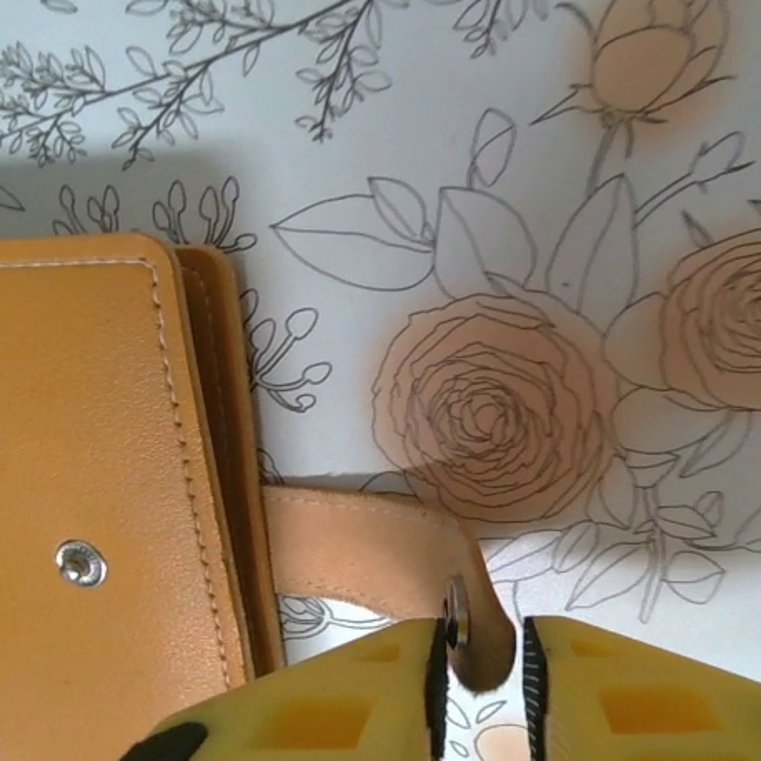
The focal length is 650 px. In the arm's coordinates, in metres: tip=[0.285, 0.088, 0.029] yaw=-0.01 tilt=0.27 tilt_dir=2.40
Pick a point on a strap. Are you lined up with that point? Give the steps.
Strap: at (357, 542)
Where the gripper would land: (490, 633)
Error right in the picture ≈ -0.024 m
Error up in the picture ≈ 0.007 m
Picture right, in the arm's axes = (cos(yaw), sin(yaw)) = (cos(-0.01), sin(-0.01)) = (1.000, -0.010)
Picture up, in the arm's axes = (-sin(yaw), cos(yaw)) = (0.010, 1.000)
Move = error right · picture right + error up · picture up = -0.024 · (1.000, -0.010) + 0.007 · (0.010, 1.000) = (-0.024, 0.007) m
Goal = tip + move = (0.285, 0.088) + (-0.024, 0.007) = (0.261, 0.095) m
Length of the move = √((-0.024)² + 0.007²) = 0.025 m
Lined up (within 0.02 m)? 0.025 ≥ 0.02, so no
